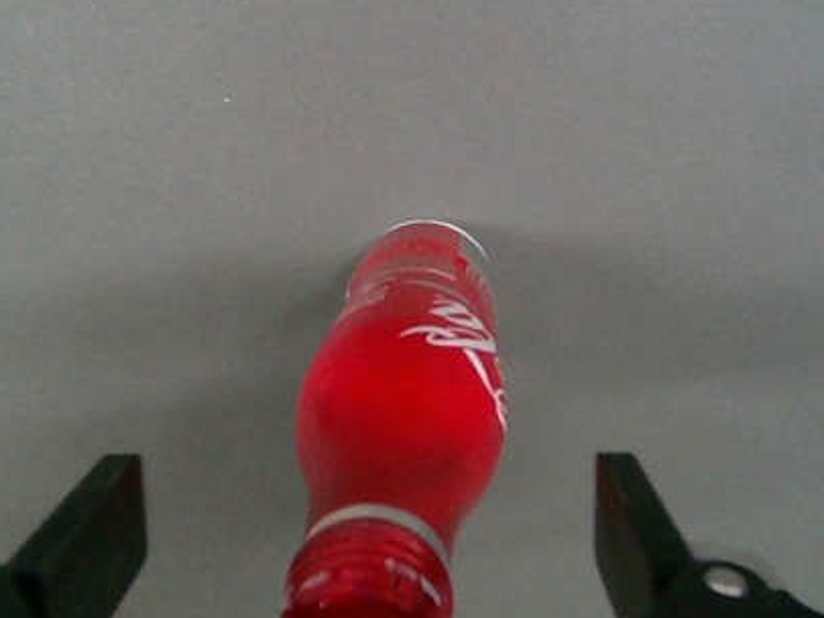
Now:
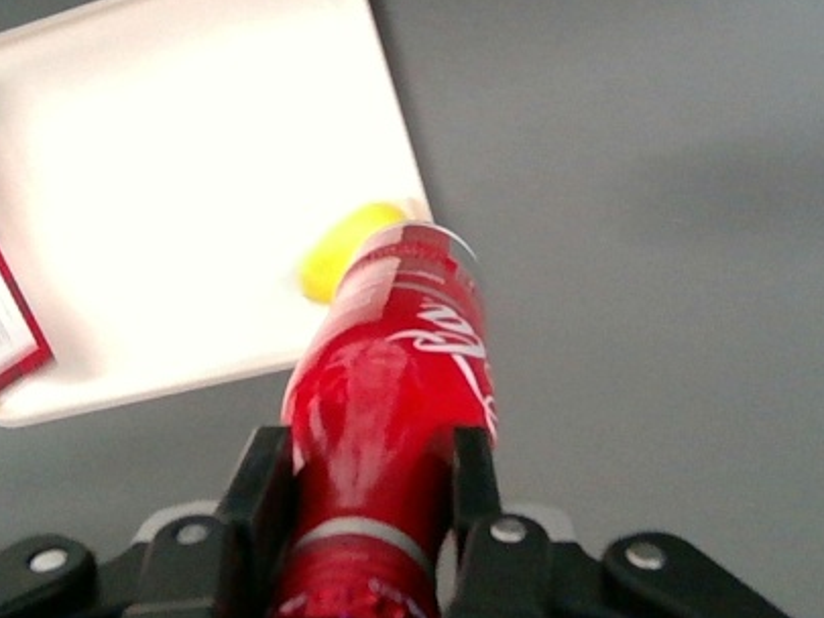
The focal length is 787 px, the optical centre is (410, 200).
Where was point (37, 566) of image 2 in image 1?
on the gripper
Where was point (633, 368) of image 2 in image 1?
[157, 348]
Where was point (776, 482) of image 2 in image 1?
hidden
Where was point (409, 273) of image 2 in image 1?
moved
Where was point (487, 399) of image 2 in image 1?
moved
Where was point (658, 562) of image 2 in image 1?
on the gripper
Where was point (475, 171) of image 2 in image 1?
out of view
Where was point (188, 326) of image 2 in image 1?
out of view
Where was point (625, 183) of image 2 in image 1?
[132, 21]
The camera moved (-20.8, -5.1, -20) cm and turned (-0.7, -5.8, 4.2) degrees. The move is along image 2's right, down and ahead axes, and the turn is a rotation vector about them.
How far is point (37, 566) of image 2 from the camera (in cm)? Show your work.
Same point in image 1: it moves with the camera, so can't triangulate
Depth by eye ≈ 10.0 cm
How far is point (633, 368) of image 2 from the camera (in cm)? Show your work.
Same point in image 1: (157, 348)
Lens distortion: small
Corrected for the turn = (157, 348) rotated by (0.7, 5.8, -4.2) degrees = (254, 349)
Parallax in x = 254 − 633 = -379 px
Pixels from centre = 254 − 410 = -156 px
Depth = (focal length × move right − pixels from centre × move ahead) / parallax = (787 × (-20.8) − (-156) × (-20)) / (-379) = (-16369.6 − 3120) / (-379) = -19489.6 / (-379) = 51.4 cm
